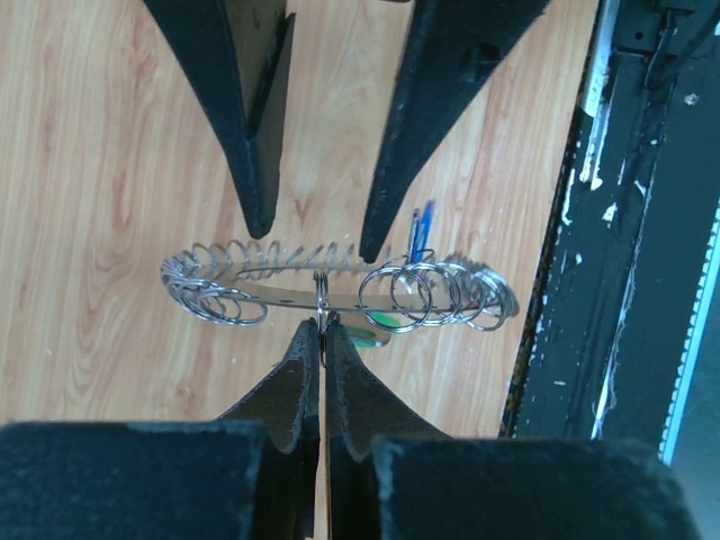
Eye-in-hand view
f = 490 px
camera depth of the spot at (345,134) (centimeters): 41.1
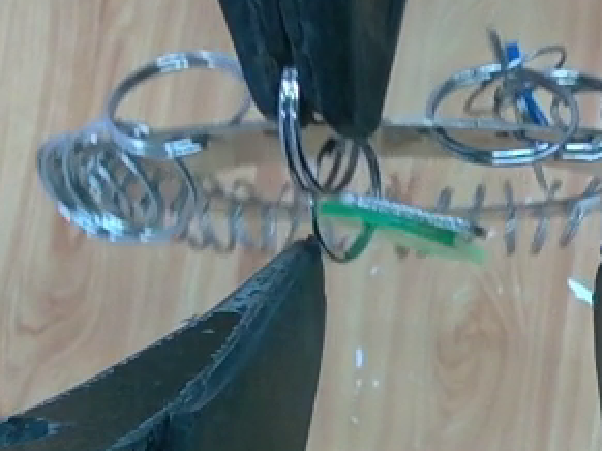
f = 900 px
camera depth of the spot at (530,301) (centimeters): 38.0
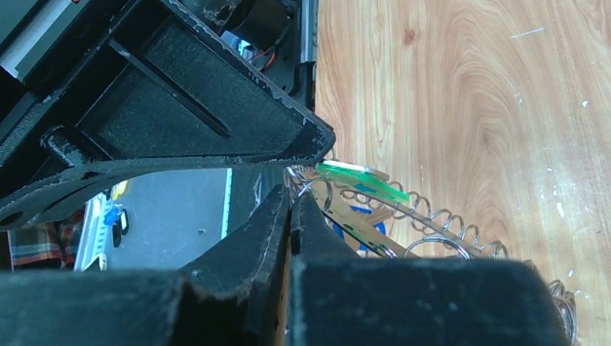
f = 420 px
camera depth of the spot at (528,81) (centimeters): 29.2
